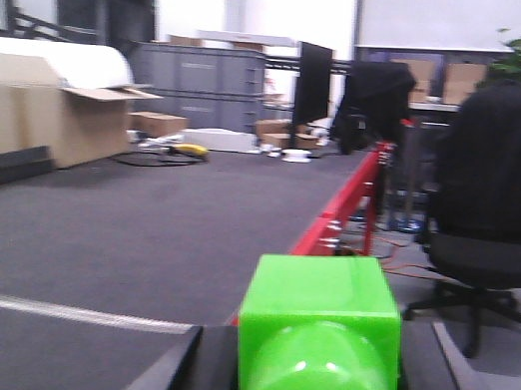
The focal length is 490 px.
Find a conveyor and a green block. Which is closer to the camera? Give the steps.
Conveyor: at (150, 228), depth: about 112.8 cm
Green block: at (320, 373), depth: about 8.1 cm
Compare the depths: 8.1 < 112.8
Answer: green block
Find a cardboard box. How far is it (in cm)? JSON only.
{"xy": [60, 120], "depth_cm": 165.8}
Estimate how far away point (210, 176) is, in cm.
175.3
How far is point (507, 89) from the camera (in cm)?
248.3
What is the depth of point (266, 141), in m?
2.457
